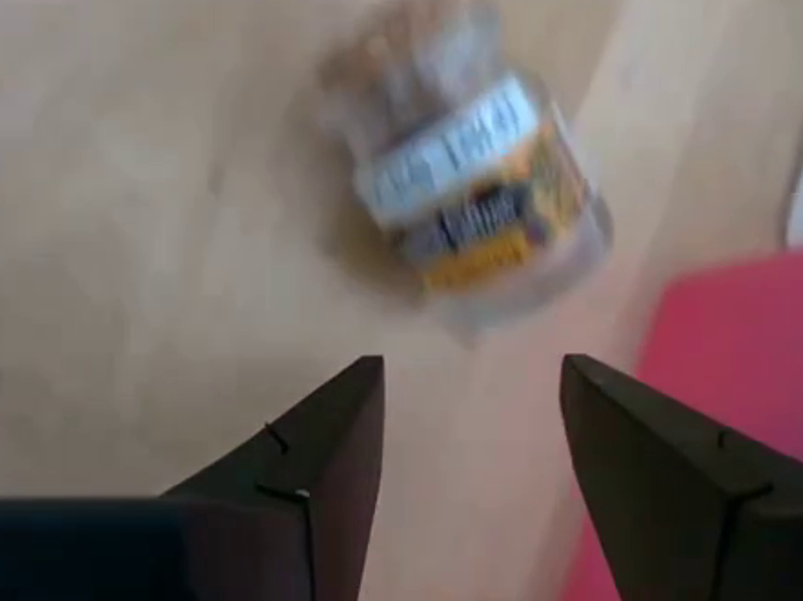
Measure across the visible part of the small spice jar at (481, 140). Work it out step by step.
Real size ~ 3.9 cm
Endpoints: (369, 210), (548, 99)
Size in pixels = sqrt((548 - 369)**2 + (210 - 99)**2) = 211 px
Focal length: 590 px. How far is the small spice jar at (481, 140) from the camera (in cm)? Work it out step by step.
Depth = focal length * real size / size in pixels = 590 * 3.9 / 211 = 10.9 cm
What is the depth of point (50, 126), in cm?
10.0
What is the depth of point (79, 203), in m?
0.102
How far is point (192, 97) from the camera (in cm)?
11.3
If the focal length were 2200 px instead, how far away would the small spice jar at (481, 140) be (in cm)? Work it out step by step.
Depth = focal length * real size / size in pixels = 2200 * 3.9 / 211 = 40.7 cm
